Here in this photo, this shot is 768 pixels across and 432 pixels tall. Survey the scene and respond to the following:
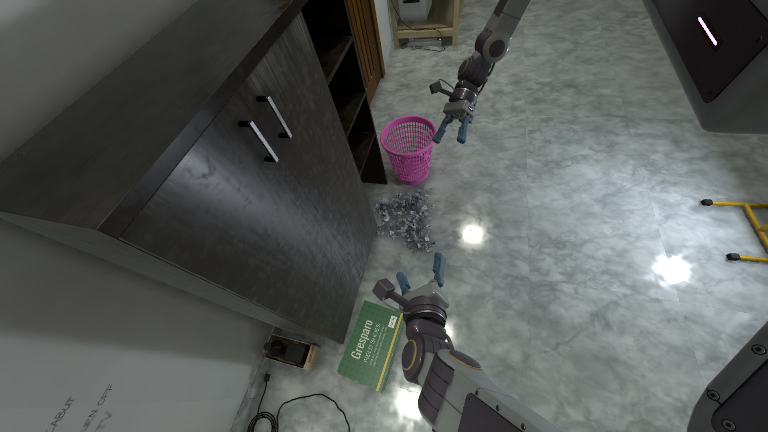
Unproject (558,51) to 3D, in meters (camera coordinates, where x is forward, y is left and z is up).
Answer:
(2.258, -1.430, 1.348)

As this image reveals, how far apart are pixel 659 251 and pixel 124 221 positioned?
6.350 ft

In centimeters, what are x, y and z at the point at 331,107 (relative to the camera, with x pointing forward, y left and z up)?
(91.7, 17.5, 36.1)

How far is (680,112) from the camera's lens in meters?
1.739

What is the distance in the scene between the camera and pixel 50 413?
0.597 m

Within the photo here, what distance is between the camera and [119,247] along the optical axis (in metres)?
0.448

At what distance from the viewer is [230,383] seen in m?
1.109

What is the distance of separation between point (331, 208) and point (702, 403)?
953 millimetres

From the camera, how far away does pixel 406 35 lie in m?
2.558

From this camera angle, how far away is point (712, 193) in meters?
1.432

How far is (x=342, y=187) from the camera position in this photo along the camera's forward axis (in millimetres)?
1080

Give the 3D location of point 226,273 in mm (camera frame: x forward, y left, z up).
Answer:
(572, 327, -119)

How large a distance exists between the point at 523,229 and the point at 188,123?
151.1 cm

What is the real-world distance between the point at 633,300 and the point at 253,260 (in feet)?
5.123

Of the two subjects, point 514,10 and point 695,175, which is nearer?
point 514,10

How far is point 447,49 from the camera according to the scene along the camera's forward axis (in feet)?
8.298

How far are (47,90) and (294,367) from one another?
1253 mm

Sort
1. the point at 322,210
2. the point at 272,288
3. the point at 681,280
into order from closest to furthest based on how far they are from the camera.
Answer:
the point at 272,288 < the point at 322,210 < the point at 681,280

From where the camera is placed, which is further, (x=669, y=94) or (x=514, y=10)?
(x=669, y=94)

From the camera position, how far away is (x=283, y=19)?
0.641 metres

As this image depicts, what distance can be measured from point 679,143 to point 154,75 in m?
2.453

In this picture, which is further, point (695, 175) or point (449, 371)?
point (695, 175)

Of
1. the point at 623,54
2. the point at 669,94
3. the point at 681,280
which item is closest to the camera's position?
the point at 681,280
